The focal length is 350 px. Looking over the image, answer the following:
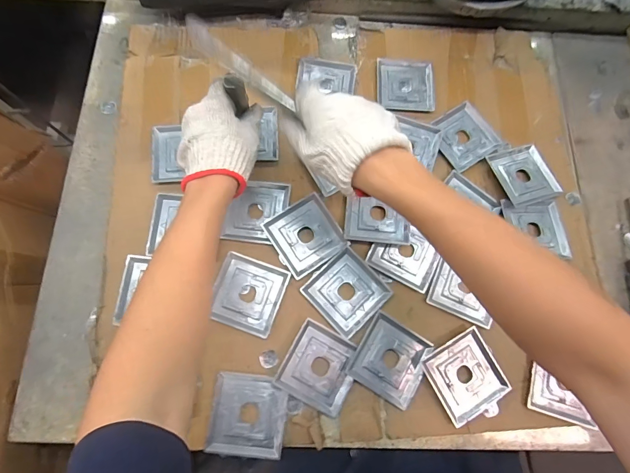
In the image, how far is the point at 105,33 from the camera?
55.2 centimetres

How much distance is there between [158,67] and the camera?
0.54m

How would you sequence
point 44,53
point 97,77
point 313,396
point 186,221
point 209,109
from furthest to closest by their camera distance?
1. point 44,53
2. point 97,77
3. point 313,396
4. point 209,109
5. point 186,221

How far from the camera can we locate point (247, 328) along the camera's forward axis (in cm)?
45.0

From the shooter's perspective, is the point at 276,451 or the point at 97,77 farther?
the point at 97,77

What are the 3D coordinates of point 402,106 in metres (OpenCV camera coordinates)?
(0.138, -0.204, 0.548)

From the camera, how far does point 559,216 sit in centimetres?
50.2

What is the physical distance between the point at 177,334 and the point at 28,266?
48.4 centimetres

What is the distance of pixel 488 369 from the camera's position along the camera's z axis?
446 mm

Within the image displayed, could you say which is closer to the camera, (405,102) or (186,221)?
(186,221)

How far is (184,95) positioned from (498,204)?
19.37 inches

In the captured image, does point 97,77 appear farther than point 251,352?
Yes

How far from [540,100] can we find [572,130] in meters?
0.07

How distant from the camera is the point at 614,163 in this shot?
0.55m

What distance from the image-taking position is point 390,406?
43.5 cm

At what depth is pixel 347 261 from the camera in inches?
18.71

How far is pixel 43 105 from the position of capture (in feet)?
3.70

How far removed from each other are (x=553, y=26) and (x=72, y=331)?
88.9 cm

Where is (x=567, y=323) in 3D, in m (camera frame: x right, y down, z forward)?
(0.185, 0.063, 0.255)

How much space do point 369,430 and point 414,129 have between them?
426 mm

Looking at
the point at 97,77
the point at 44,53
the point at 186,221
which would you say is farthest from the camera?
the point at 44,53

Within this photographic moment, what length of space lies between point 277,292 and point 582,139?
1.746 feet

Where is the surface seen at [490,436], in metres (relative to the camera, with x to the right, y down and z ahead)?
(0.218, 0.248, 0.432)
